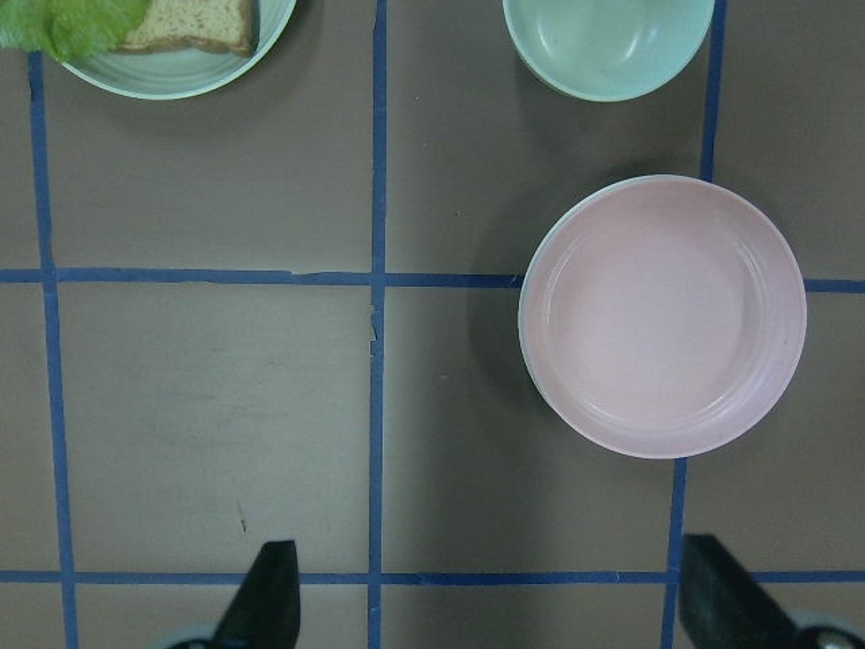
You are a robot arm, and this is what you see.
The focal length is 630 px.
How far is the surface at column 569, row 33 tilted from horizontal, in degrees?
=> 2°
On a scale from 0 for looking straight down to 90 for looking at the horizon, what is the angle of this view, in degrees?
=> 8°
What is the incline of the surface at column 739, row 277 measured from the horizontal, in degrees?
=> 19°
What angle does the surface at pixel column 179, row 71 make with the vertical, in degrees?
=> 79°
